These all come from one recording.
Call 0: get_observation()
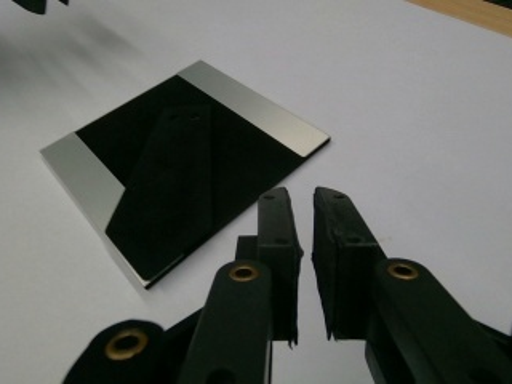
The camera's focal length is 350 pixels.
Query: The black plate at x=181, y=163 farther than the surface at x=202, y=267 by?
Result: 4.0 cm.
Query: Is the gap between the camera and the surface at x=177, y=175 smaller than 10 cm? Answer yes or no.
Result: No.
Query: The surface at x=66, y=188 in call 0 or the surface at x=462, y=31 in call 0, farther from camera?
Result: The surface at x=462, y=31 in call 0.
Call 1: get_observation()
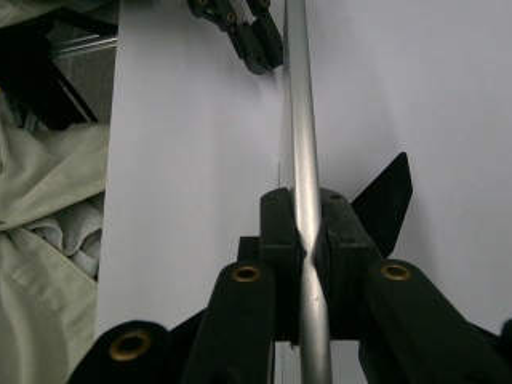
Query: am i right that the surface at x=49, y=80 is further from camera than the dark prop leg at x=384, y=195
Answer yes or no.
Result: Yes.
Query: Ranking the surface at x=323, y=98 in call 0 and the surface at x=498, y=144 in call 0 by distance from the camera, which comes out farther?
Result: The surface at x=323, y=98 in call 0.
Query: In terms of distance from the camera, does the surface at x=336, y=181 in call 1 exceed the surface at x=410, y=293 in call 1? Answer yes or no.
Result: Yes.
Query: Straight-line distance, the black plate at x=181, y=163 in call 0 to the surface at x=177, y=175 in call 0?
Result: 1.0 cm.
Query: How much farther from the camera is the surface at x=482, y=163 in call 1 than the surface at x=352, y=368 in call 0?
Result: 6.9 cm.
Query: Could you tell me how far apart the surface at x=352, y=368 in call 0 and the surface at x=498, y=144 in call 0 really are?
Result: 18.8 cm.
